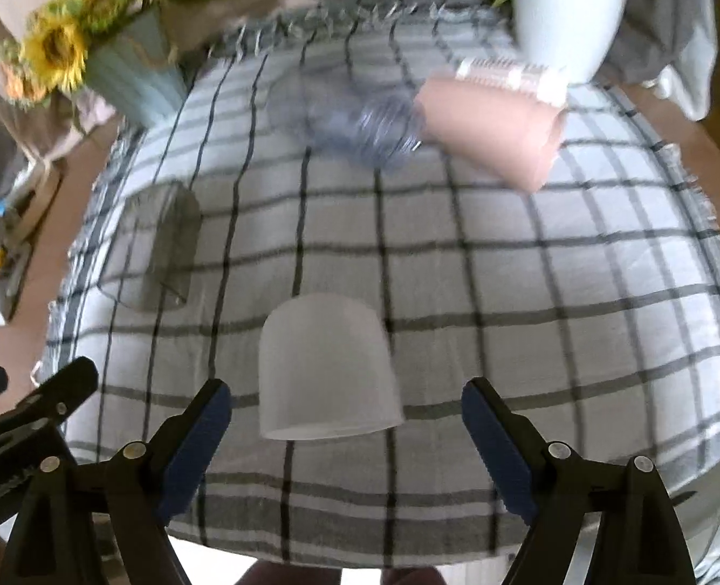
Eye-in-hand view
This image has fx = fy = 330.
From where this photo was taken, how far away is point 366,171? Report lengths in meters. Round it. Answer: around 0.25 meters
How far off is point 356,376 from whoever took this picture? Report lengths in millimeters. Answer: around 140 millimeters
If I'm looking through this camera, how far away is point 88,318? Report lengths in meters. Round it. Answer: around 0.24 meters
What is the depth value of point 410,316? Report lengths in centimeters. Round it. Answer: around 20 centimeters
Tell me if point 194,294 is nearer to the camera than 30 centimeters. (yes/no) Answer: yes
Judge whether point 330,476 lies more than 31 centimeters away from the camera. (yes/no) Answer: no
